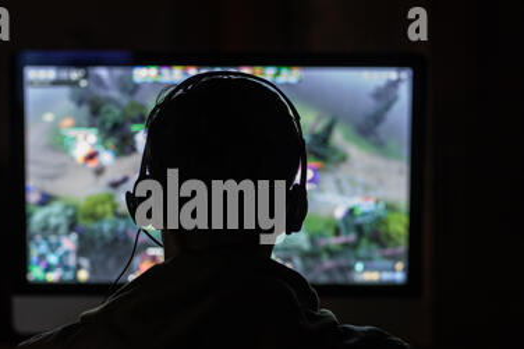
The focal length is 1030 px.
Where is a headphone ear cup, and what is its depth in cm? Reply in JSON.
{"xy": [296, 208], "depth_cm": 111.5}
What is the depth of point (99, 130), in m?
1.612
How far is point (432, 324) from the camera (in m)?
1.856
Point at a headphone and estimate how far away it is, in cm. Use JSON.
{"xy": [293, 191], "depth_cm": 109.0}
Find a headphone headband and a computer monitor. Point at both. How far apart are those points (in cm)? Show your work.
Headphone headband: pixel (226, 74), depth ≈ 107.2 cm
Computer monitor: pixel (112, 144), depth ≈ 161.2 cm
Gap across the image ≈ 17.4 cm
Depth gap = 161.2 − 107.2 = 54.0 cm
Straight-line distance = √(gap across the image² + depth gap²) = √(17.4² + 54.0²) = 56.7 cm
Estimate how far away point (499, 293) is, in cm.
182.8
